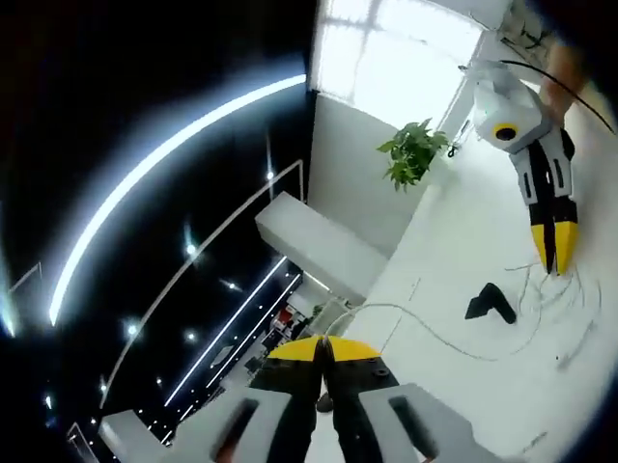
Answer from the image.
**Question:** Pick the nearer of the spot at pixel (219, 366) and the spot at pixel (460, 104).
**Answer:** the spot at pixel (460, 104)

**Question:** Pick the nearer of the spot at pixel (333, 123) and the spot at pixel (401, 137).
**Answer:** the spot at pixel (401, 137)

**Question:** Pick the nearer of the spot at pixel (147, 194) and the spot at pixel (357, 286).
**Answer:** the spot at pixel (147, 194)

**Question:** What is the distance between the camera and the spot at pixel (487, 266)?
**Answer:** around 0.7 ft

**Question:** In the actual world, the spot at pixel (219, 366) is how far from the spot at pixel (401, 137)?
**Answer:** around 18.2 ft

